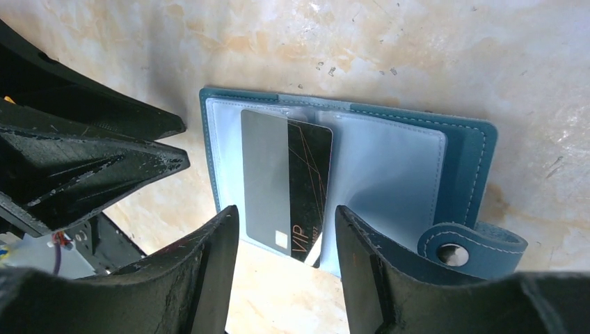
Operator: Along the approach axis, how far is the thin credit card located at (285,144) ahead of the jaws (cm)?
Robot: 2.7 centimetres
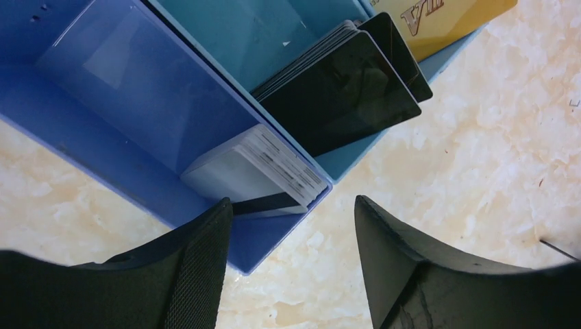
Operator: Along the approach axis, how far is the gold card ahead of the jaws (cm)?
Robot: 9.5 centimetres
